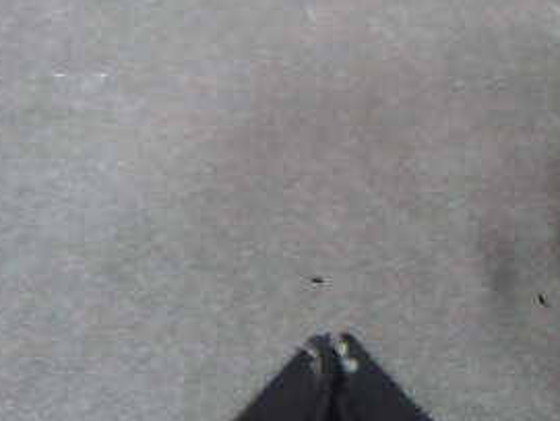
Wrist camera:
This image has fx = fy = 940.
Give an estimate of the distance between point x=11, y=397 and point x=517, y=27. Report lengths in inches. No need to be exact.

Approximately 12 inches.

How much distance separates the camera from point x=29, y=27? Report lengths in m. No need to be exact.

Approximately 0.44 metres.

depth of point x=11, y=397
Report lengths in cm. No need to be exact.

Approximately 27 centimetres.

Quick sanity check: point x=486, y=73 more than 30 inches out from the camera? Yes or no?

No.

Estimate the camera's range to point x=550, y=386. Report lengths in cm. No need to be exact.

Approximately 27 centimetres.

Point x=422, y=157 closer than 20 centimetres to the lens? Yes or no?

No.

